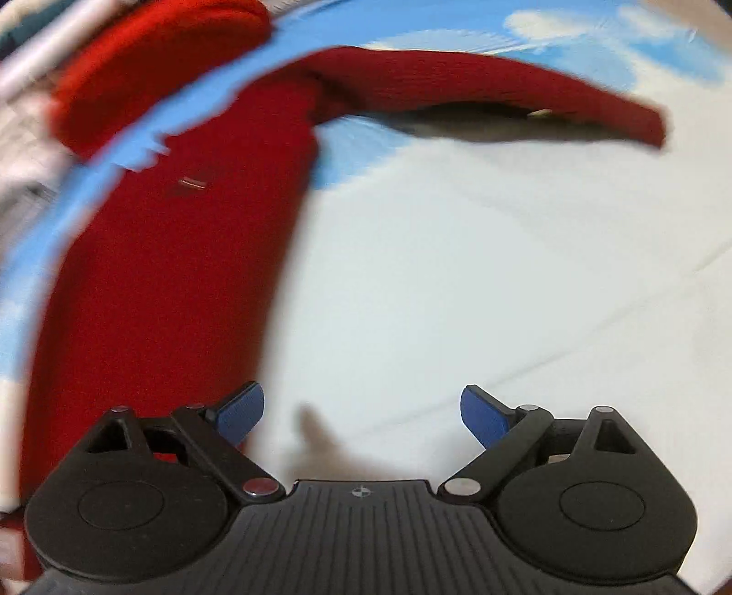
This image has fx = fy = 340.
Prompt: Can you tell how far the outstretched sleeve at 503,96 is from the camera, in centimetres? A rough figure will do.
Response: Approximately 23 cm

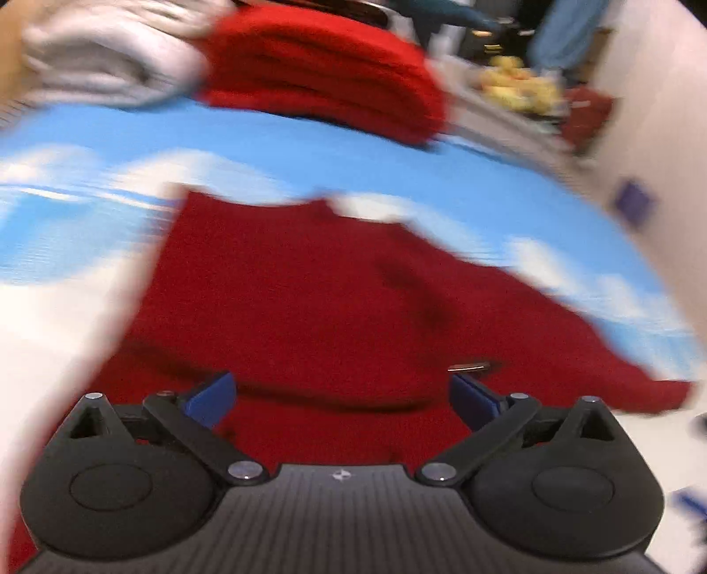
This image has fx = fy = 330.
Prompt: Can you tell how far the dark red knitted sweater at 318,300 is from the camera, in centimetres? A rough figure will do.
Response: Approximately 27 cm

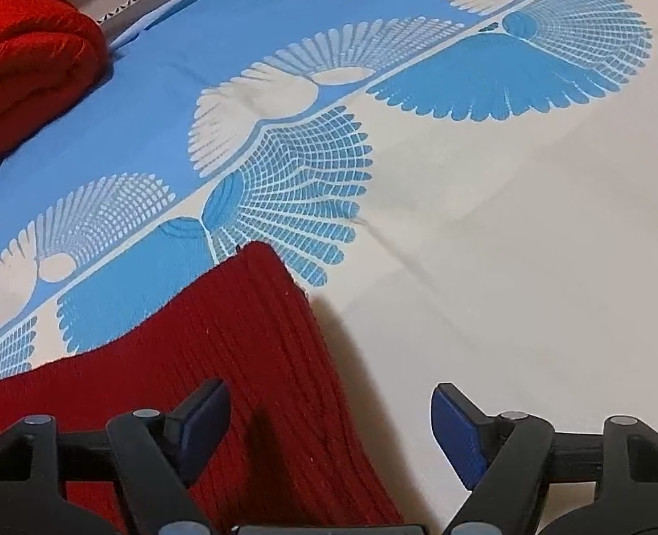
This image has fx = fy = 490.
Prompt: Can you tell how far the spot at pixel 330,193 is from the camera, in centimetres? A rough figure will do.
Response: Approximately 31 cm

